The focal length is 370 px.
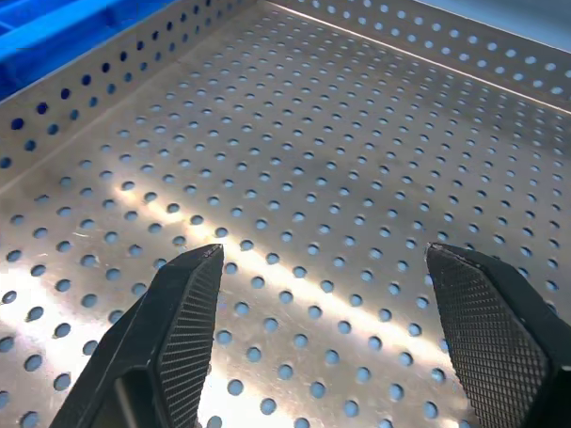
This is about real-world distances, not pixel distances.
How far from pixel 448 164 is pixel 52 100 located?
27.4 cm

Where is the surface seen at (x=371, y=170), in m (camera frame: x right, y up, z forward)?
(0.061, 0.031, 0.263)

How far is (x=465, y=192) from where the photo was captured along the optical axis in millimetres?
264

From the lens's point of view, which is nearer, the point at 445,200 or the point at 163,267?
the point at 163,267

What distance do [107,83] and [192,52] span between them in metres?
0.096

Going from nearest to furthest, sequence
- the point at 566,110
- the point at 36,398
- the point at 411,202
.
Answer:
the point at 36,398, the point at 411,202, the point at 566,110

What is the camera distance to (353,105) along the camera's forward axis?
0.307 meters

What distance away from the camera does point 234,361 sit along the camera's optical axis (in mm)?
176

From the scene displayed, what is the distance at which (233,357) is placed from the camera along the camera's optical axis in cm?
17.7

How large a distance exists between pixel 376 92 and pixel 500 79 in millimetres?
131

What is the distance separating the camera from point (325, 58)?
0.344 metres

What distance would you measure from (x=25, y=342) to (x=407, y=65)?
1.204 feet

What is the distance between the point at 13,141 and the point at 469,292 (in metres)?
0.245

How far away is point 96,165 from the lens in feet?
0.779

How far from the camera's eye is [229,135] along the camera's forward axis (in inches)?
10.49

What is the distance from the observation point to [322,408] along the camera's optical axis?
0.552ft

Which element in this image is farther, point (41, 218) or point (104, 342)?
point (41, 218)

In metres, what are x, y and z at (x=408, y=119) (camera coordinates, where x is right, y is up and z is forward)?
(0.103, 0.078, 0.309)

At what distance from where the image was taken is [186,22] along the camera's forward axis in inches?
12.12

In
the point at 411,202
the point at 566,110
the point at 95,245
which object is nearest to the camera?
the point at 95,245

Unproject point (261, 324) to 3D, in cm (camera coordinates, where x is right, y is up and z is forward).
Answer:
(-1.2, -5.6, 18.7)

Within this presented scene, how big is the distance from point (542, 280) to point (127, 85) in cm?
31.4

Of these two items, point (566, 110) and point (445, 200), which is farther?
point (566, 110)
